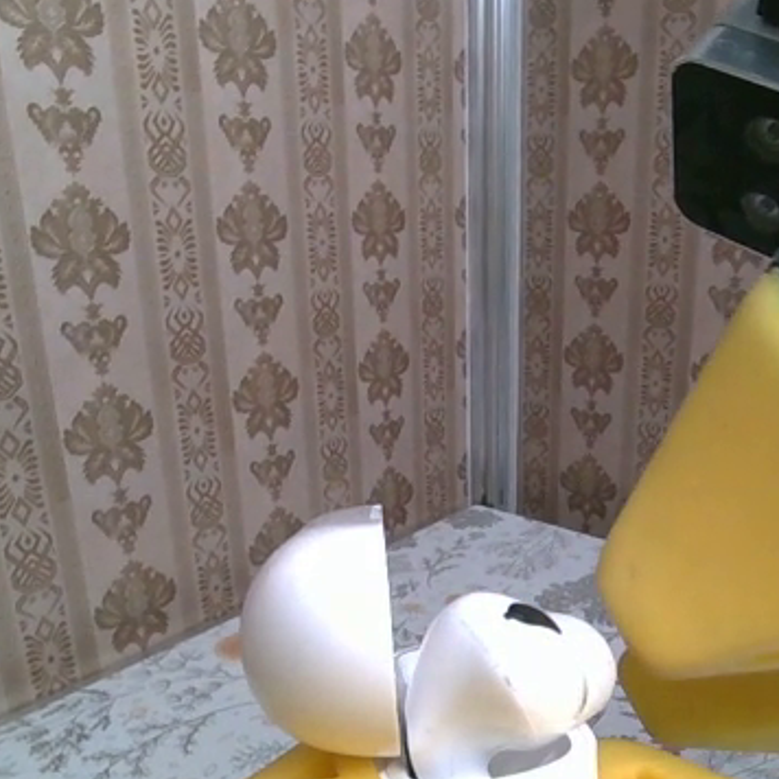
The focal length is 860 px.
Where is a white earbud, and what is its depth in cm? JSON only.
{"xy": [506, 677], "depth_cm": 7.1}
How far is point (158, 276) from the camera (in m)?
0.618
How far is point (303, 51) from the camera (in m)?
0.677
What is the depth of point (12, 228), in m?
0.532
